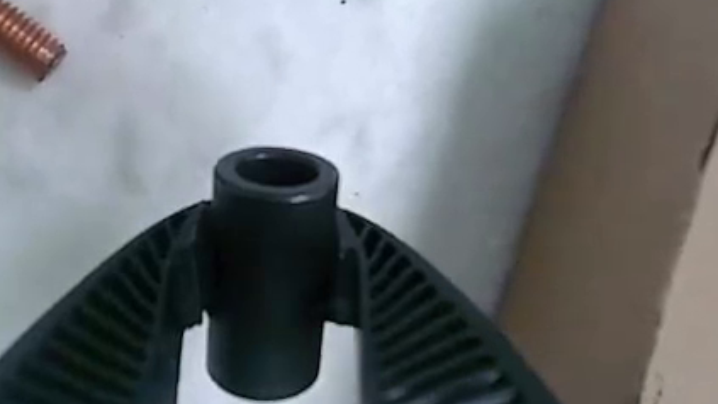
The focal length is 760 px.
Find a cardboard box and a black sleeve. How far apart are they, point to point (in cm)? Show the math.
Cardboard box: at (706, 238), depth ≈ 19.2 cm
Black sleeve: at (267, 291), depth ≈ 12.1 cm
Gap across the image ≈ 10.6 cm
Depth gap = 19.2 - 12.1 = 7.1 cm
Total distance = √(gap across the image² + depth gap²) = √(10.6² + 7.1²) = 12.8 cm
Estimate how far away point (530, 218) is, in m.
0.18
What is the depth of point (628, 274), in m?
0.14
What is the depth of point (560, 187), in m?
0.17
